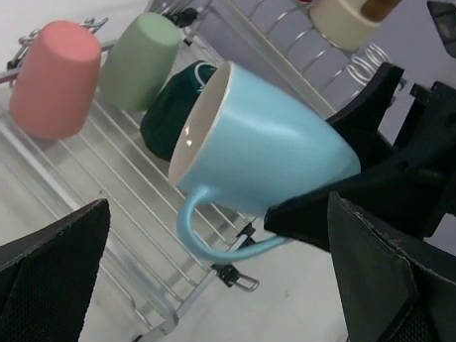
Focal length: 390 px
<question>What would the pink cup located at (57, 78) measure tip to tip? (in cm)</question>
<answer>12.4 cm</answer>
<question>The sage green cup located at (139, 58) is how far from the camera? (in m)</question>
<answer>0.435 m</answer>
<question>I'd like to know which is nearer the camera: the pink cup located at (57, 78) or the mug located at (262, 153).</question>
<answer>the mug</answer>
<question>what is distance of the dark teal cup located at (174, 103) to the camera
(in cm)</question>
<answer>42.6 cm</answer>
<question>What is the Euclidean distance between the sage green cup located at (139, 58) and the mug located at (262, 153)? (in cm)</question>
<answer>28.2 cm</answer>
